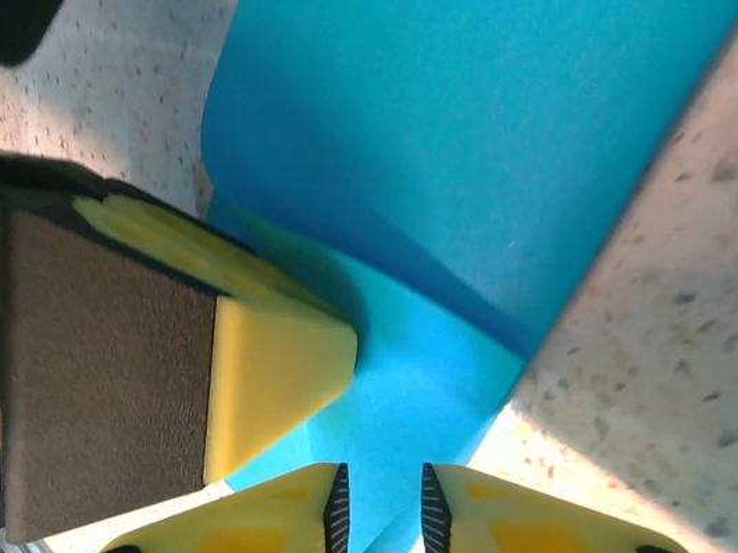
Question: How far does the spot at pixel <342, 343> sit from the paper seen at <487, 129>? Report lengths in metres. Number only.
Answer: 0.05

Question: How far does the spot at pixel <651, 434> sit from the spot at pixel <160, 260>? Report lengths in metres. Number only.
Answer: 0.09

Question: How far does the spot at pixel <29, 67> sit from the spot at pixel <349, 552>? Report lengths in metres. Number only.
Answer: 0.20

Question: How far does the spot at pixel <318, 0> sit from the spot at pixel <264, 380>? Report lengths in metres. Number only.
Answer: 0.08

